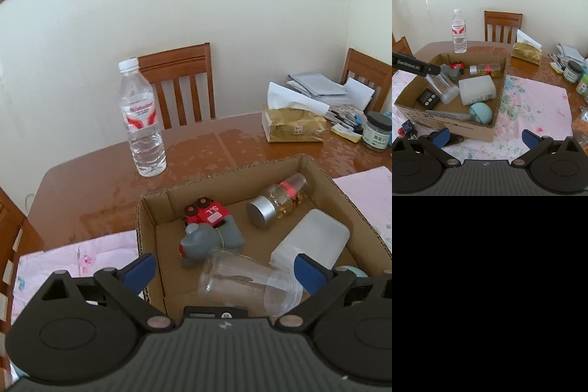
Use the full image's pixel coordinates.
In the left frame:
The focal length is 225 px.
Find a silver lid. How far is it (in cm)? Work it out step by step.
Location: (262, 211)
Edges: (251, 200), (269, 223)
Size in pixels = √((269 - 251)² + (223 - 200)²) = 29 px
Actual size ≈ 3.6 cm
Distance = focal length · actual size / size in pixels = 225 · 3.6 / 29 = 27.9 cm
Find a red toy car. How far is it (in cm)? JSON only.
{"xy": [208, 213], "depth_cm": 28.9}
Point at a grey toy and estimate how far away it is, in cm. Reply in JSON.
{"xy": [208, 243], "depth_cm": 23.8}
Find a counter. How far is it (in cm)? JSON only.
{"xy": [92, 193], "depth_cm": 39.4}
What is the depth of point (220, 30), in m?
0.877
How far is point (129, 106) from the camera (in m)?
0.308
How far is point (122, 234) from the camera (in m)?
0.314
